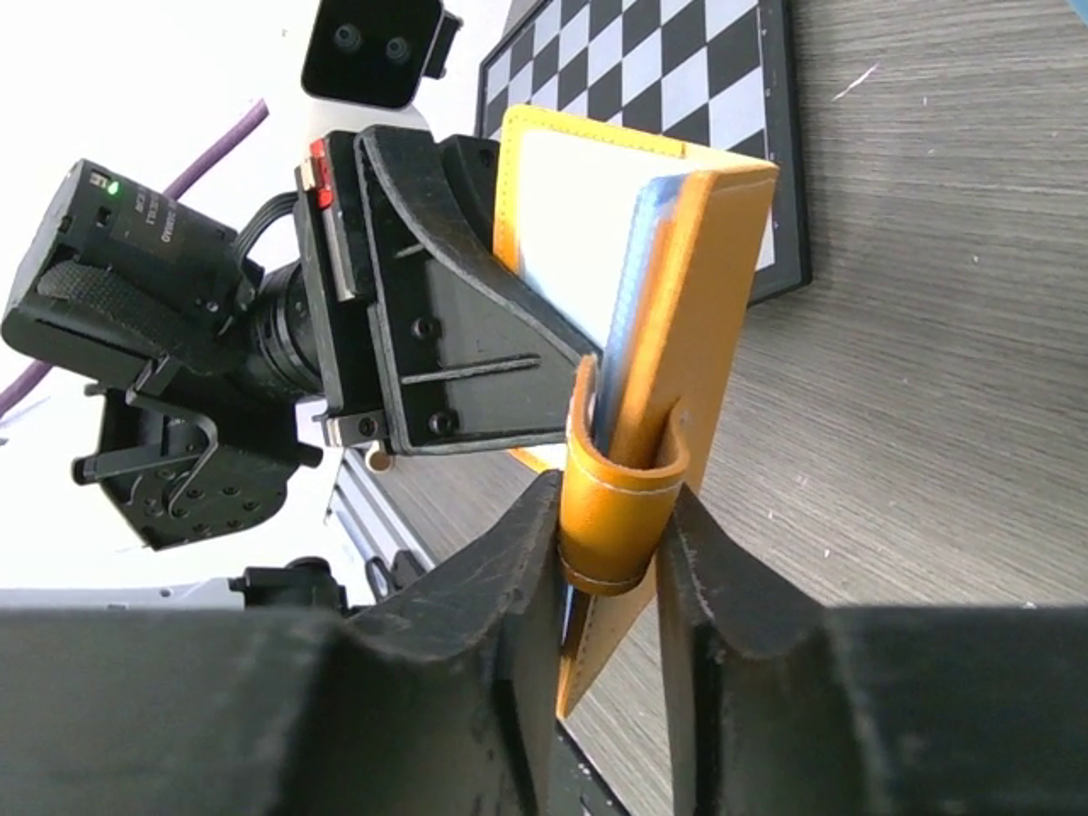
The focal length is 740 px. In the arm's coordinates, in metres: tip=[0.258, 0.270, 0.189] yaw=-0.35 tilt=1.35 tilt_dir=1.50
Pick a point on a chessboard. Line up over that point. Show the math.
Chessboard: pixel (660, 67)
Going straight down, the gripper lands at: (1006, 566)
Error right in the picture ≈ -0.132 m
Error up in the picture ≈ 0.294 m
Picture right, in the arm's axes = (cos(yaw), sin(yaw)) = (cos(-0.35), sin(-0.35)) = (0.939, -0.343)
Picture up, in the arm's axes = (-sin(yaw), cos(yaw)) = (0.343, 0.939)
Move = error right * picture right + error up * picture up = -0.132 * (0.939, -0.343) + 0.294 * (0.343, 0.939) = (-0.023, 0.321) m
New position = tip + move = (0.258, 0.270) + (-0.023, 0.321) = (0.235, 0.591) m
Distance to move = sqrt((-0.023)^2 + 0.321^2) = 0.322 m
Lined up before moving (within 0.02 m)? 0.322 >= 0.02, so no
